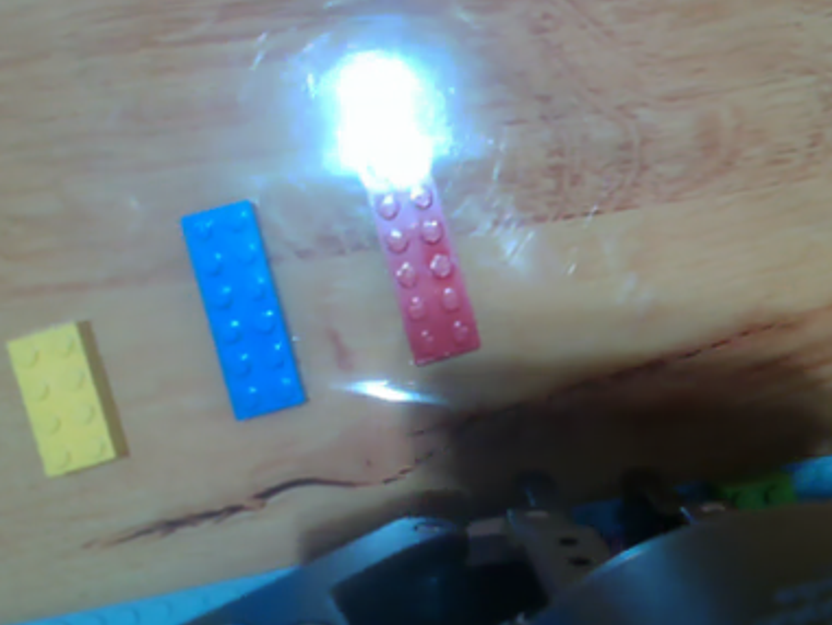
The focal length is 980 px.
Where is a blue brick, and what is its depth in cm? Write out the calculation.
Location: (232, 276)
Edge pixels: (215, 208), (271, 412)
Span in pixels = sqrt((271 - 215)^2 + (412 - 208)^2) = 212 px
Real span ≈ 4.8 cm
Distance from the camera = focal length * real span / span in pixels = 980 * 4.8 / 212 = 22.2 cm
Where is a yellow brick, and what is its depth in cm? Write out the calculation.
Location: (57, 366)
Edge pixels: (47, 331), (88, 465)
Span in pixels = sqrt((88 - 47)^2 + (465 - 331)^2) = 140 px
Real span ≈ 3.2 cm
Distance from the camera = focal length * real span / span in pixels = 980 * 3.2 / 140 = 22.4 cm
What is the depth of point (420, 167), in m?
0.234
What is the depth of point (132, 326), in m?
0.234
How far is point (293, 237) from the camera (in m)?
0.234
